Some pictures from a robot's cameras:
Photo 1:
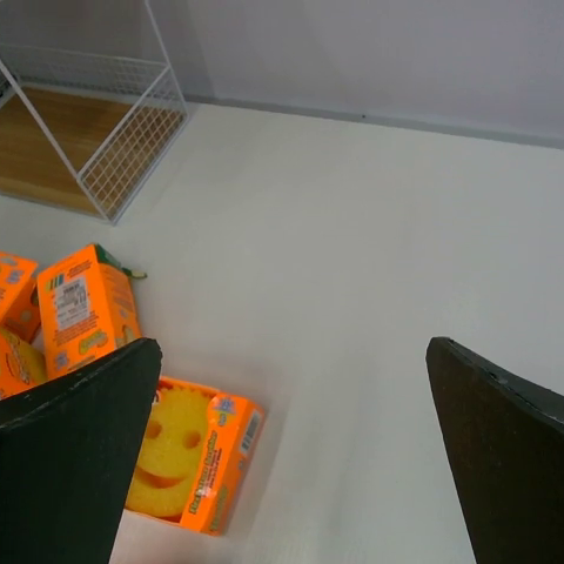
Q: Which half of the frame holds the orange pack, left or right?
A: left
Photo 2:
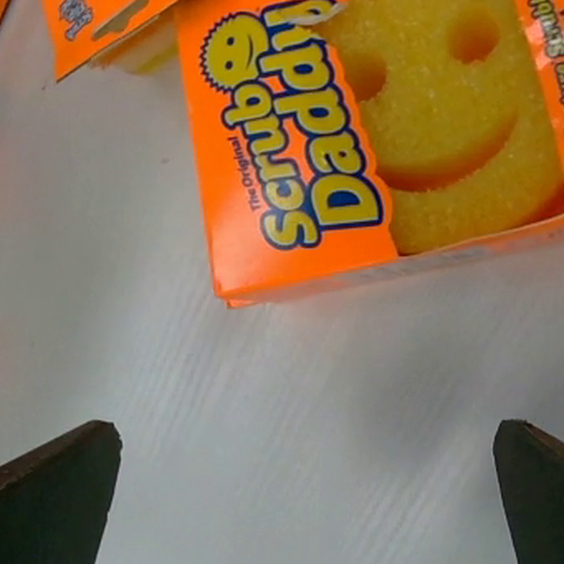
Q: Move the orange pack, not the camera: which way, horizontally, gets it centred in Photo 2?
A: left
